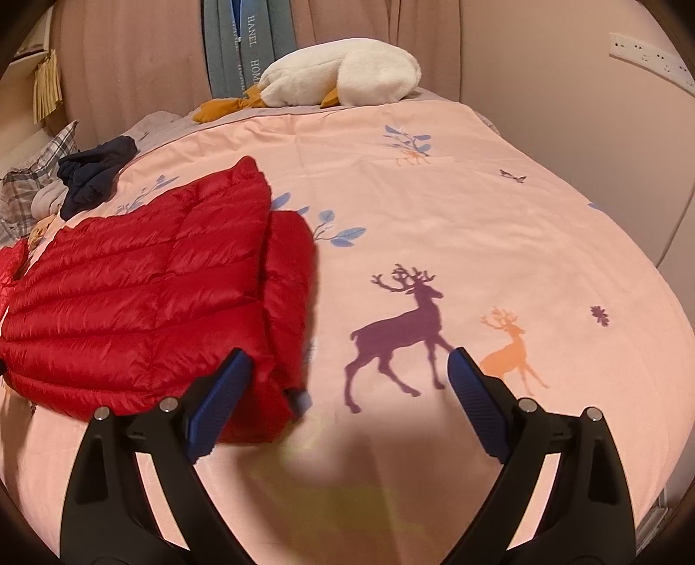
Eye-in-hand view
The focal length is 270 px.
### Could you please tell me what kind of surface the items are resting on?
A bed with a printed cover

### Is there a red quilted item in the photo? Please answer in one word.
Yes

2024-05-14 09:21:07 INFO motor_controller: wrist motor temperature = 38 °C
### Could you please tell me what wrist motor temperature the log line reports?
38 °C

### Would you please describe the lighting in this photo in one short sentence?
The scene is lit with soft indoor light, with a shadow in the foreground.

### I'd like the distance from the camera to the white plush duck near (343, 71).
53.9 centimetres.

